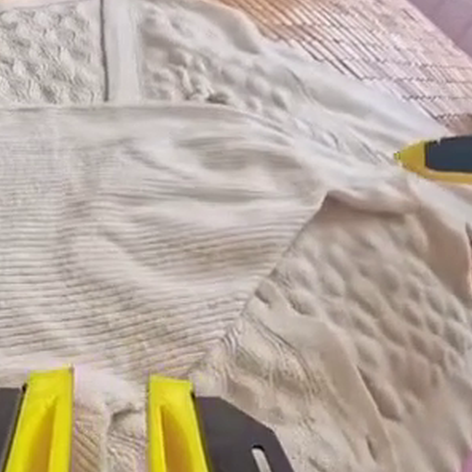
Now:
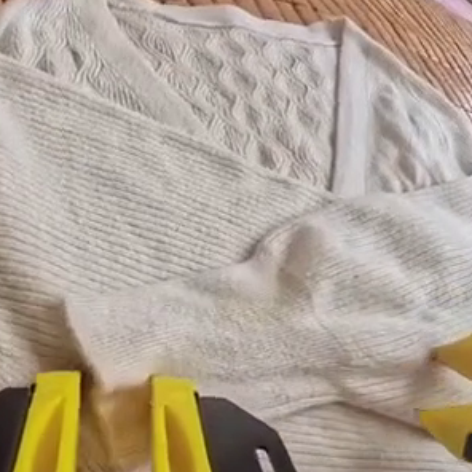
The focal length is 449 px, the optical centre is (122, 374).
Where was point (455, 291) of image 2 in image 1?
[237, 132]
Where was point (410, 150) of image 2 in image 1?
[177, 47]
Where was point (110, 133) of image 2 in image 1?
out of view
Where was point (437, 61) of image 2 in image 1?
out of view
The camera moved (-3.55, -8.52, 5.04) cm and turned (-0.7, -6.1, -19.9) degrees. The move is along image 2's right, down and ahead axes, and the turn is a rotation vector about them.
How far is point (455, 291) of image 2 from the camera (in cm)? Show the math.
Same point in image 1: (237, 132)
Lens distortion: too large to triangulate
Depth by eye ≈ 23.1 cm
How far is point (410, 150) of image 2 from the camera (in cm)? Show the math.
Same point in image 1: (177, 47)
Lens distortion: too large to triangulate
Depth by eye ≈ 26.5 cm
